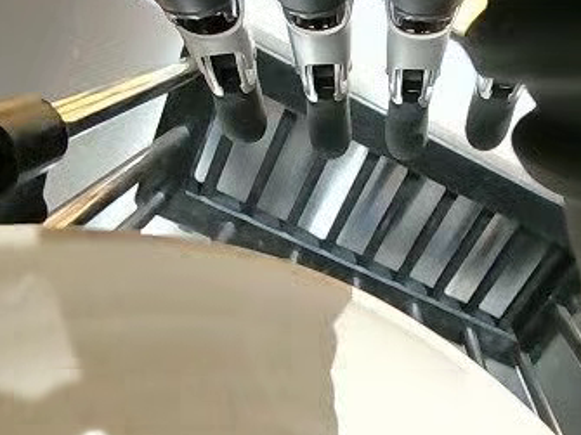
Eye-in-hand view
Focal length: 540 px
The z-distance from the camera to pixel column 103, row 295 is 69 mm.
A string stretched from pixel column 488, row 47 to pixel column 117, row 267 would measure 51 mm.
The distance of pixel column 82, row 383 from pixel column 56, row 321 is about 8 mm.
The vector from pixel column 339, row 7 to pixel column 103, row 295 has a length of 100 mm.
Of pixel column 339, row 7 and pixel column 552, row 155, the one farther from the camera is pixel column 339, row 7.
